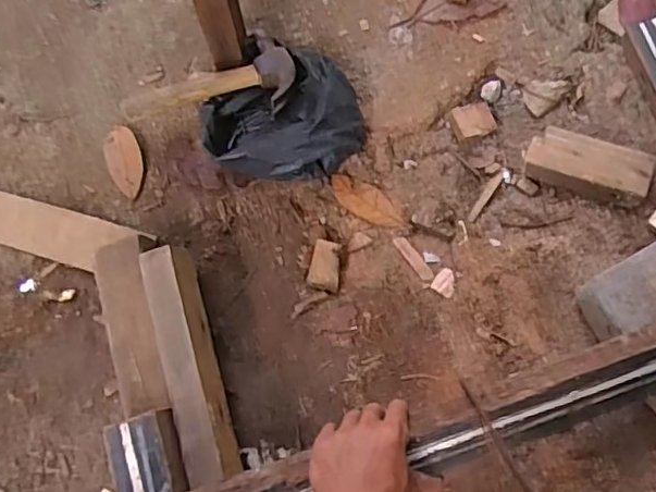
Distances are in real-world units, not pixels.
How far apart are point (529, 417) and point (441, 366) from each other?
14.9 cm

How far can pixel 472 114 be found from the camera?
2.589ft

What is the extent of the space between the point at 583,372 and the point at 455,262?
0.728 ft

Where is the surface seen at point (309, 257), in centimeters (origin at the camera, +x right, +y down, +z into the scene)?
(-2.2, 1.4, 75.9)

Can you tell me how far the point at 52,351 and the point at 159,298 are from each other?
180 millimetres

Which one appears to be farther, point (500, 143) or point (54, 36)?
point (54, 36)

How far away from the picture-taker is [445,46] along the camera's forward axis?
2.708 feet

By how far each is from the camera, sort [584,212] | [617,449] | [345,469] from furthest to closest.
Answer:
[584,212] > [617,449] > [345,469]

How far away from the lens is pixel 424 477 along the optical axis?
56.3 centimetres

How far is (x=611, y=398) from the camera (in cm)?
58.1

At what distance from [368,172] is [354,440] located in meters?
0.372

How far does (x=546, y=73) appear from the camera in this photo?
0.799m

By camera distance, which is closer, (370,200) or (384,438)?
(384,438)

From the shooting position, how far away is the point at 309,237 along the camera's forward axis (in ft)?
2.531

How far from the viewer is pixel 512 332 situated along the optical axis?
2.305 feet

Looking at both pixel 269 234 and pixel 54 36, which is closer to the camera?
pixel 269 234

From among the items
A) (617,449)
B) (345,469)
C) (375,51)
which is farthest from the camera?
(375,51)

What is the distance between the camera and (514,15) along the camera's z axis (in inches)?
32.69

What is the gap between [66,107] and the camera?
2.774 ft

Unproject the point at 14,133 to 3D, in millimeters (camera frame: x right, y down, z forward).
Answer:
(-408, -147, 838)

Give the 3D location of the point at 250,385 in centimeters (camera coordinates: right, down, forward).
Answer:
(-8.7, 15.9, 71.6)

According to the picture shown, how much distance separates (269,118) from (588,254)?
16.83 inches

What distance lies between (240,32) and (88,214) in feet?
0.972
